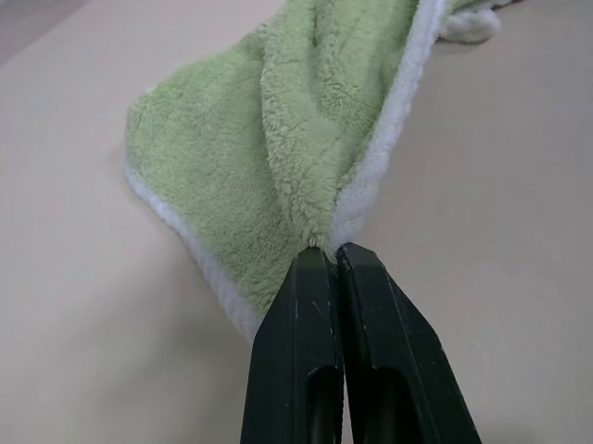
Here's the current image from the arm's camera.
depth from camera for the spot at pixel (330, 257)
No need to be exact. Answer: ~0.09m
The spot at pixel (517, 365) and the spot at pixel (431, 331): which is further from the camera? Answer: The spot at pixel (517, 365)
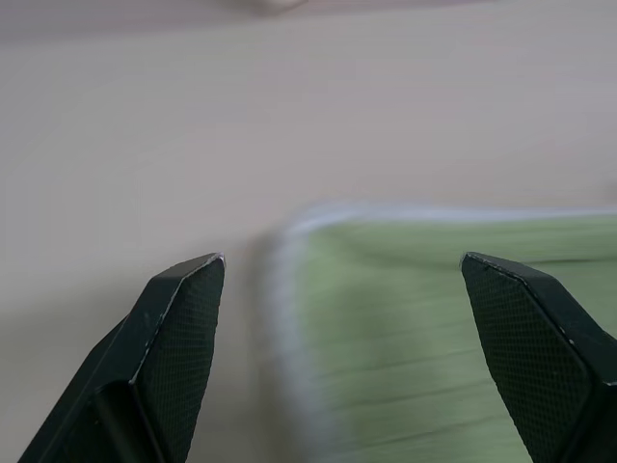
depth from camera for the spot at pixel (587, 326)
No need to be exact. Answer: ~0.06m
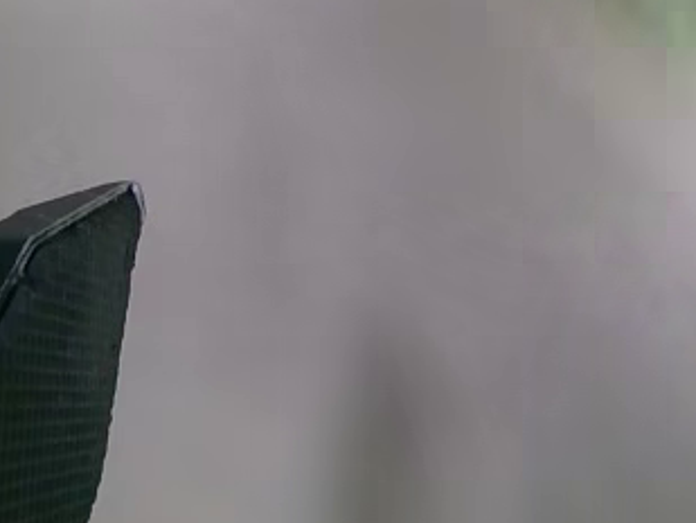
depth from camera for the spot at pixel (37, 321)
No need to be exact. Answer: ~0.07m
